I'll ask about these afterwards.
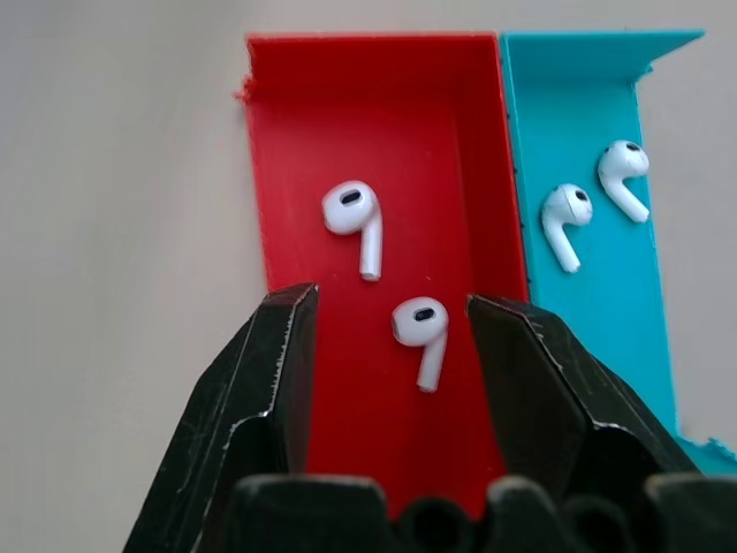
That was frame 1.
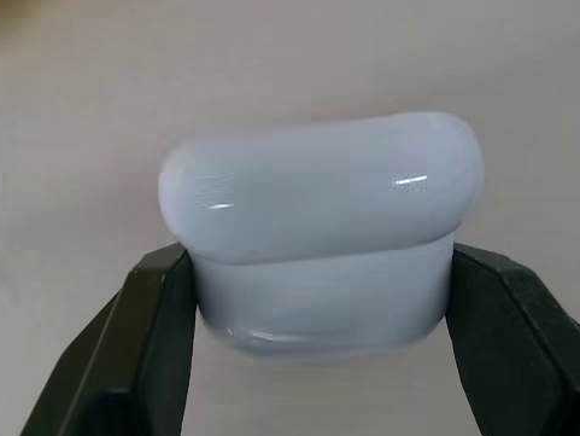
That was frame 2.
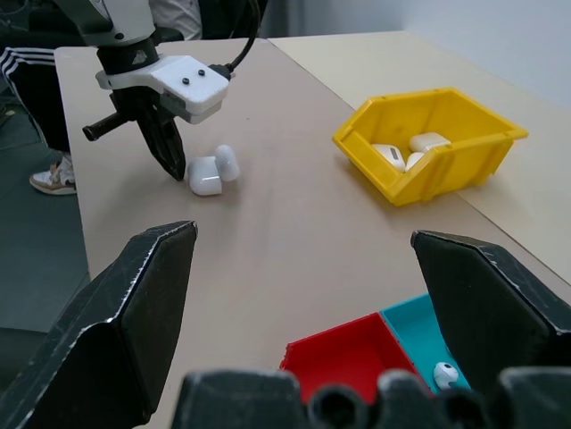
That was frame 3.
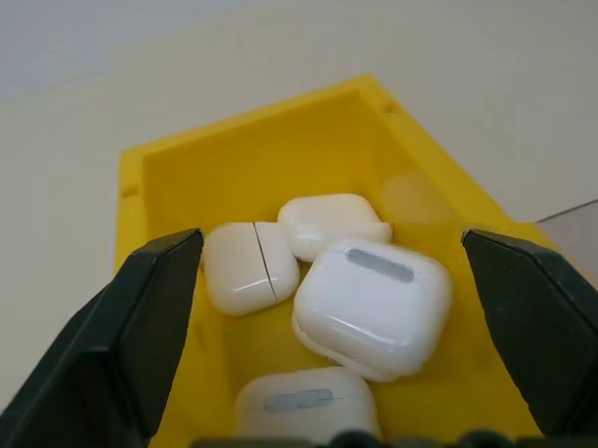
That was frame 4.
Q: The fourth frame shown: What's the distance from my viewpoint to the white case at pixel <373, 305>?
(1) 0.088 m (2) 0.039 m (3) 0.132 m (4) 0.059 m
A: 3
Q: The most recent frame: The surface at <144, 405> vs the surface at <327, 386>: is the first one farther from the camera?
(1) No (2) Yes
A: 1
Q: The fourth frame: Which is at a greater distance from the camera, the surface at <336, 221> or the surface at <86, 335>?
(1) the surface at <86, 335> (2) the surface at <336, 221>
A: 2
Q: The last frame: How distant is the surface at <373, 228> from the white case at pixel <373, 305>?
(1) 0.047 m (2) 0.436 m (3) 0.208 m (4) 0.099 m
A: 1
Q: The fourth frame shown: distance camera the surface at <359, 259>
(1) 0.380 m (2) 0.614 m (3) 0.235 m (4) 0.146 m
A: 4
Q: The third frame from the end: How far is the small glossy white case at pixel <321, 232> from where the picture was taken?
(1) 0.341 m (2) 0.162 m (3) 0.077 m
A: 3
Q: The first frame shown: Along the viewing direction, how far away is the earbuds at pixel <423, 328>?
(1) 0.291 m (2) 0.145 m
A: 2
